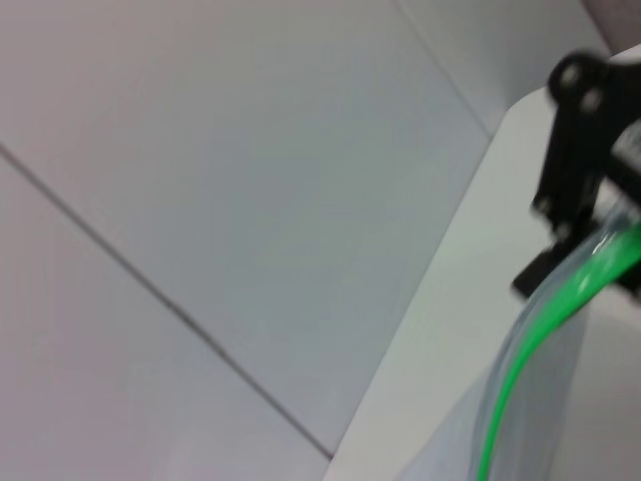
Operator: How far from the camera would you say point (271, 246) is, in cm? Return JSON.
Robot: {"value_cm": 48.1}
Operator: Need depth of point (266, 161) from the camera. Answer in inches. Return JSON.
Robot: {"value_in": 19.1}
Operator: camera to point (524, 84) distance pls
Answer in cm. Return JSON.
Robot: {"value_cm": 67.6}
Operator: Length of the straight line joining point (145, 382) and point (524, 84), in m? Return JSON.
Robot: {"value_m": 0.510}
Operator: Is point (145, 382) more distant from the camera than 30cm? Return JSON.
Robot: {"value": true}
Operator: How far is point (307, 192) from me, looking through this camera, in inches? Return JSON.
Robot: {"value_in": 19.8}
